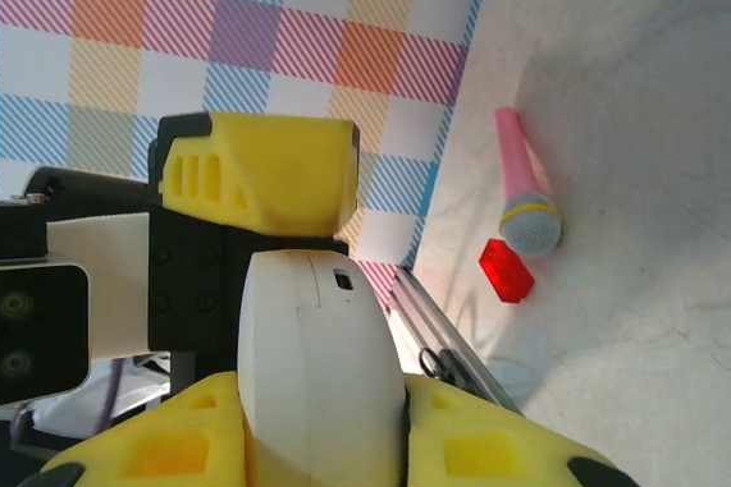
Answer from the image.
Horizontally, the pink stick located at 516,164 falls on this side of the gripper in the photo: right
The sideways direction that takes the gripper away from the pink toy microphone located at 530,220 is left.
